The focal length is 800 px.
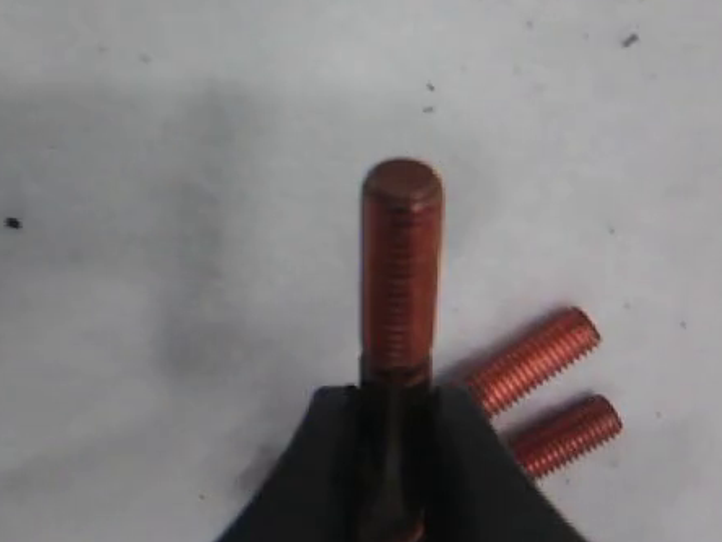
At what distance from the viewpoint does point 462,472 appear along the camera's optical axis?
9.0cm

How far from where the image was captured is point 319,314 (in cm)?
14.9

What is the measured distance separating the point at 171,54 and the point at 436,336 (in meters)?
0.073

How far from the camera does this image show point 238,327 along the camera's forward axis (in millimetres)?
147

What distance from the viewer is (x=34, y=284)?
0.442 ft

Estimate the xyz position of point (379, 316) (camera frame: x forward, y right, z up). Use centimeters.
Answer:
(9.3, 0.2, -0.5)

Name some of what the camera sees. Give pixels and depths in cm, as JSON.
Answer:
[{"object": "copper bolt", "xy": [400, 262], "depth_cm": 8.7}]

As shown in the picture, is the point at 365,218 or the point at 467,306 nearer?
the point at 365,218

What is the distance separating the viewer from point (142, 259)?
136 mm

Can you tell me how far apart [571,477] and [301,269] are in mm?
87

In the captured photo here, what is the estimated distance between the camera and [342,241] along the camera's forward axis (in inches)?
5.53

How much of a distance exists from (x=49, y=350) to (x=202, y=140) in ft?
0.155

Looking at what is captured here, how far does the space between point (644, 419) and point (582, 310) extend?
1.49 inches

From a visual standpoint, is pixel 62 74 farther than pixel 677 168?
No

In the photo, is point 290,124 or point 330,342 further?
point 330,342

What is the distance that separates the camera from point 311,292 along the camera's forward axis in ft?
0.478

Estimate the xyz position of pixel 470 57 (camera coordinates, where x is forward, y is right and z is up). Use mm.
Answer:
(125, 18, 34)

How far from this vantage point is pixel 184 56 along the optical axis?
0.118 m
